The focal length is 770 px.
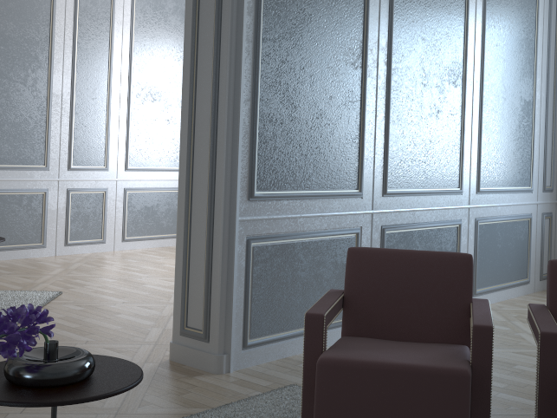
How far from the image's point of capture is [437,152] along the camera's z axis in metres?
4.51

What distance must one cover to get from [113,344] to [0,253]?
3055 mm

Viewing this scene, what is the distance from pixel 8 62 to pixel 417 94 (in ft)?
12.1

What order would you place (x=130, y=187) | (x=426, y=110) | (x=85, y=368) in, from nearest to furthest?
(x=85, y=368), (x=426, y=110), (x=130, y=187)

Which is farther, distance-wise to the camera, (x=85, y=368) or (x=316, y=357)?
(x=316, y=357)

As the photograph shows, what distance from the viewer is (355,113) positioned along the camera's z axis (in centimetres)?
392

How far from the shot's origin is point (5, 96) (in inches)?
253

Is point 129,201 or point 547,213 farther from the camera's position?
point 129,201

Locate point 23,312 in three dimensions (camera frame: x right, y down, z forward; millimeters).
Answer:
(-590, 238, 1869)

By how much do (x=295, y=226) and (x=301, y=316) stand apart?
17.3 inches

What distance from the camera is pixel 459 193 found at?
4.71 meters

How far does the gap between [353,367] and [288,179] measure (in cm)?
148

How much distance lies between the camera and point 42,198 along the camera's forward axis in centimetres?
674

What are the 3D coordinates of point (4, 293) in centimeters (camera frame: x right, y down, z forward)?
(-171, 52, 504)

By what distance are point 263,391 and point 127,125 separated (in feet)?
15.1

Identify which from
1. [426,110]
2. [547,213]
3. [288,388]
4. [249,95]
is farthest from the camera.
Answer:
[547,213]

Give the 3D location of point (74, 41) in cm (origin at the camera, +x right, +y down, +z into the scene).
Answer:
(-179, -147, 680)

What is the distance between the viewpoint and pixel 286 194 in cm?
357

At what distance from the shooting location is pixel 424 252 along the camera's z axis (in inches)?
106

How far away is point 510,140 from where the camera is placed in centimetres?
518

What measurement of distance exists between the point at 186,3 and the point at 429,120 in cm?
166

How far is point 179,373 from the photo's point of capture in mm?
3388

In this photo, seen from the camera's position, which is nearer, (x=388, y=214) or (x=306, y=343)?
(x=306, y=343)
